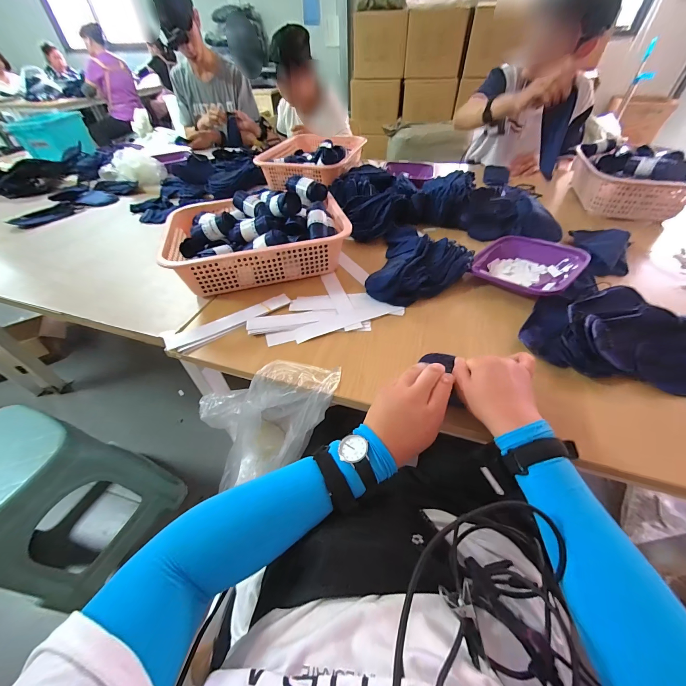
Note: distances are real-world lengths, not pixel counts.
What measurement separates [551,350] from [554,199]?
106.9cm

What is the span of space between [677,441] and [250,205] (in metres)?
0.855

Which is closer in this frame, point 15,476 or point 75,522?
point 15,476

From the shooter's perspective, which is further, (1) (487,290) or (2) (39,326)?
(2) (39,326)

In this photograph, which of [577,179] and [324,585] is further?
[577,179]

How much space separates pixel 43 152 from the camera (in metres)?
1.346

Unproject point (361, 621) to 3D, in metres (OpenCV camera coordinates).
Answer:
(0.017, 0.257, 0.271)

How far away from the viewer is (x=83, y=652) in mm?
214

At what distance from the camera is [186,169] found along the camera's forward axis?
1.001 m

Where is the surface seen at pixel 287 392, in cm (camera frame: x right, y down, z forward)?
(-9.1, 8.1, 48.3)

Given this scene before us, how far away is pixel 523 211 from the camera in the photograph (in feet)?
2.373

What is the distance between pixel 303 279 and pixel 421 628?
23.31 inches

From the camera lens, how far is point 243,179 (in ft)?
3.341

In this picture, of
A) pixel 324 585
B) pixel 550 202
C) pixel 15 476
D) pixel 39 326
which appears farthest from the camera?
pixel 39 326

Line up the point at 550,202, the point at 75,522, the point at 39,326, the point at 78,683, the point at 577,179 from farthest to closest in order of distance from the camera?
the point at 39,326 > the point at 550,202 > the point at 75,522 > the point at 577,179 > the point at 78,683

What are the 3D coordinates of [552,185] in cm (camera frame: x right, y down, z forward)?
(85.5, -64.3, 120.1)

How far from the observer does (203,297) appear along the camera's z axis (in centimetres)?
64.8

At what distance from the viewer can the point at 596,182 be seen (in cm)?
78.2

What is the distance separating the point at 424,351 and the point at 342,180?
603 mm

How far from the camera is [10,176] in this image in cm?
111.5

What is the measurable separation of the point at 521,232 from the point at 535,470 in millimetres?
610

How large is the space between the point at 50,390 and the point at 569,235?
2323 mm

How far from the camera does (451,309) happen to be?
0.594 metres
